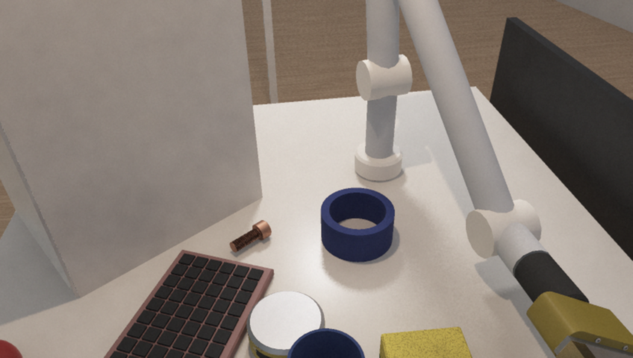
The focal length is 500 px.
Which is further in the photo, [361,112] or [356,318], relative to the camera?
[361,112]

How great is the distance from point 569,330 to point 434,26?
1.183 feet

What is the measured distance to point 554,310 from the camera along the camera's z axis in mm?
441

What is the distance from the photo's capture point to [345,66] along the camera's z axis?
2.665 m

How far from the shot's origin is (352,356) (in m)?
0.471

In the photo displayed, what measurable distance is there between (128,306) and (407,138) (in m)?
0.539

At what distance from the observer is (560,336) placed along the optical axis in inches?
16.83

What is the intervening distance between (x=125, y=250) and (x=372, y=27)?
0.437 meters

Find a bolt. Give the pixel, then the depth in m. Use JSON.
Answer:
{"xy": [251, 236], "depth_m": 0.674}

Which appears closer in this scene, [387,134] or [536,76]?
[387,134]

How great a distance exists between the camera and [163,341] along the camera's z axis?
54.4cm

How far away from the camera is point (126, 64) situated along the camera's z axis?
1.735 feet

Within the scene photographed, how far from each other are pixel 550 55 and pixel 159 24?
655 millimetres

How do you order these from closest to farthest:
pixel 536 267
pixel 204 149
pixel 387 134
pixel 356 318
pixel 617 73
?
pixel 536 267
pixel 356 318
pixel 204 149
pixel 387 134
pixel 617 73

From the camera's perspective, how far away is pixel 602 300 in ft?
1.962

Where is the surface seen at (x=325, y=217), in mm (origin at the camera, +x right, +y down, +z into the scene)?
(11, 50, 656)

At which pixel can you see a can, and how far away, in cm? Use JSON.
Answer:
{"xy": [281, 322], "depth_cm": 53.9}

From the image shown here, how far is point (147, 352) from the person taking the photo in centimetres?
53.4

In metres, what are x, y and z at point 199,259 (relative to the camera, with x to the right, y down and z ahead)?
(-0.150, 0.104, 0.642)
